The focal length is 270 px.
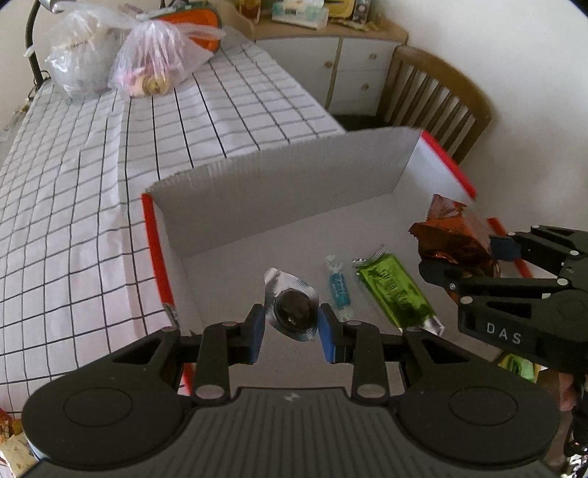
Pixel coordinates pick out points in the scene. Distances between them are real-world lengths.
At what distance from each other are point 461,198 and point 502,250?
0.285 feet

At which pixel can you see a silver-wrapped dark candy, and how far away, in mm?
[294, 311], 157 mm

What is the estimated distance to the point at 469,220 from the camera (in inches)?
6.17

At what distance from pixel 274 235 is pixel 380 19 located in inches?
41.31

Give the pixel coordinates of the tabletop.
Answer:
(85, 184)

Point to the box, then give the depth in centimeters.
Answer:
[279,206], 26.9 centimeters

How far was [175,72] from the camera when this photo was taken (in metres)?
0.409

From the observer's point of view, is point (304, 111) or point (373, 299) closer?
point (373, 299)

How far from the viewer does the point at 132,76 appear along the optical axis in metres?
0.392

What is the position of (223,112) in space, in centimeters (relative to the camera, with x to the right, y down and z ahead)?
(-11.0, -21.6, 40.3)

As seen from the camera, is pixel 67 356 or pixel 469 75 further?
pixel 469 75

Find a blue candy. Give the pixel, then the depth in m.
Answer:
[339, 287], 0.260 m

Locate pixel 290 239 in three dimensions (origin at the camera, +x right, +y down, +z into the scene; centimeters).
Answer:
(0.0, -0.6, 29.3)

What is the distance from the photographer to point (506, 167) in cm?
63.5

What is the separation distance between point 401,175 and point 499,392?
0.982ft

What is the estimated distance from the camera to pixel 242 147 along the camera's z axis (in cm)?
36.1

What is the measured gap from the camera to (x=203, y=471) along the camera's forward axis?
3.5cm

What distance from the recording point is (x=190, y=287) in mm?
256

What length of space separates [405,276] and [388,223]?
0.081 m

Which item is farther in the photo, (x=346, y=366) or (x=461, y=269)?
(x=346, y=366)

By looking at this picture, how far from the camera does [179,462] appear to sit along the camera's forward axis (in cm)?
3.6

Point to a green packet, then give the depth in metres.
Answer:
[393,291], 0.250 metres
